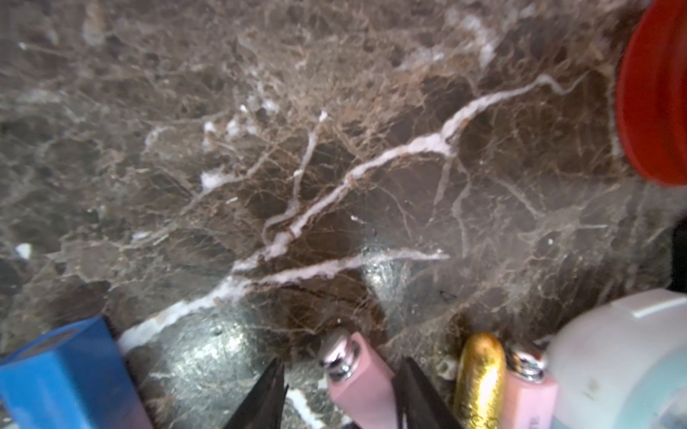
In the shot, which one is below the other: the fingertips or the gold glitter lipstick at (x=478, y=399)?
The gold glitter lipstick at (x=478, y=399)
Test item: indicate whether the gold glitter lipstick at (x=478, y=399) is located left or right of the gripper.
Right
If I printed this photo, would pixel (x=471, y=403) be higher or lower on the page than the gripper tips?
Lower
